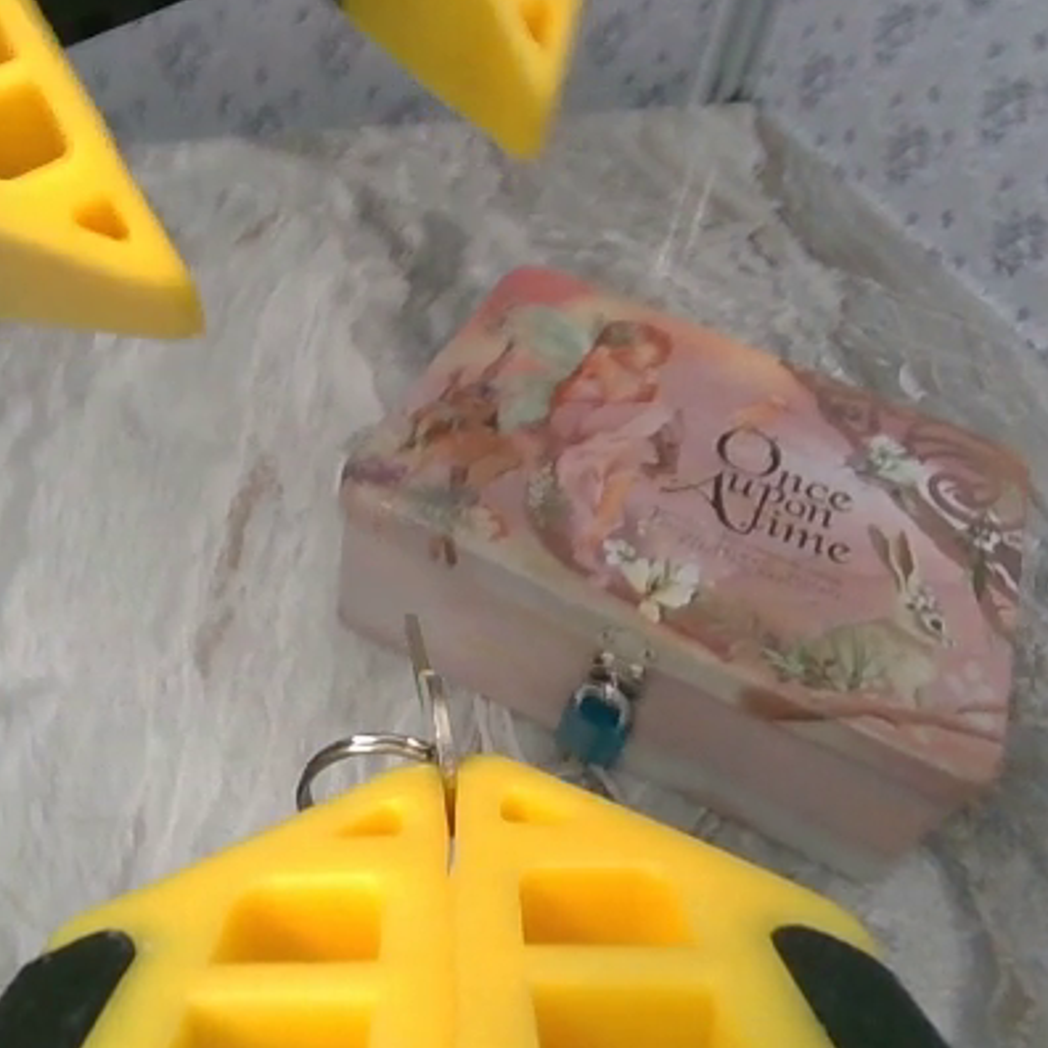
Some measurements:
(1) Before I do anything, I need to know how wide the pink box is.
[a] 7 cm [b] 13 cm [c] 25 cm [d] 4 cm
Solution: [c]
(2) So how far away from us is the padlock in this picture?
[a] 38 cm [b] 10 cm [c] 19 cm [d] 5 cm
Solution: [a]
(3) Length of the straight line joining the pink box at column 699, row 504 and the padlock at column 596, row 715?
[a] 18 cm [b] 9 cm
Solution: [b]
